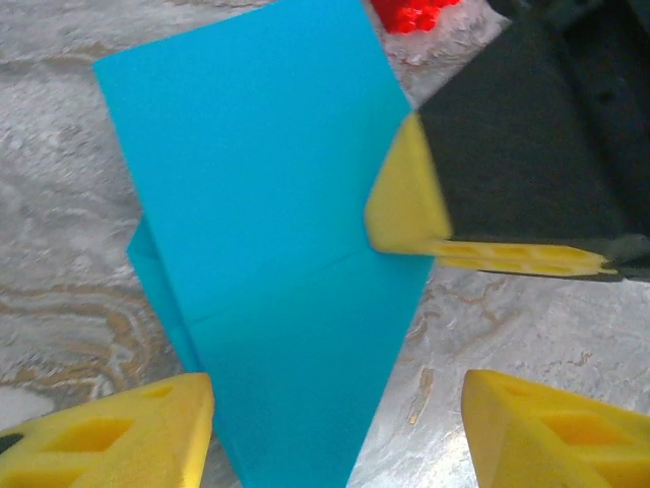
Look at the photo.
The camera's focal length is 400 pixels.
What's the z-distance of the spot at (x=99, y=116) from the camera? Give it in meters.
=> 0.172 m
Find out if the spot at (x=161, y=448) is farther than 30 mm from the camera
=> yes
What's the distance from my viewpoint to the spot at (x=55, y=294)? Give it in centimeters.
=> 14.4 cm
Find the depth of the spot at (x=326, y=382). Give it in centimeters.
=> 12.3 cm
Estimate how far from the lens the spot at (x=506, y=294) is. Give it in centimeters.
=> 19.6 cm
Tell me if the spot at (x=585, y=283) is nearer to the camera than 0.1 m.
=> no
